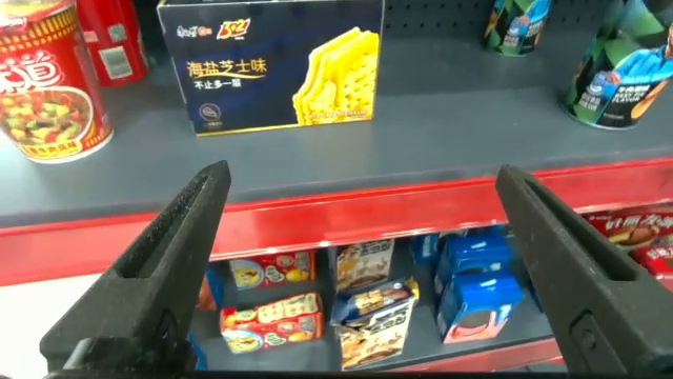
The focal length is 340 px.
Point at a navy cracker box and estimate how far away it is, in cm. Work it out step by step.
Position in the image: (279, 63)
Edge pixels: (174, 67), (378, 67)
Size in pixels = 378 - 174 = 204 px
Actual size ~ 15.6 cm
Depth = focal length * actual size / size in pixels = 340 * 15.6 / 204 = 26.0 cm
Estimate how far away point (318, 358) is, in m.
0.553
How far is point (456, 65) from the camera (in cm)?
40.2
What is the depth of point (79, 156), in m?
0.263
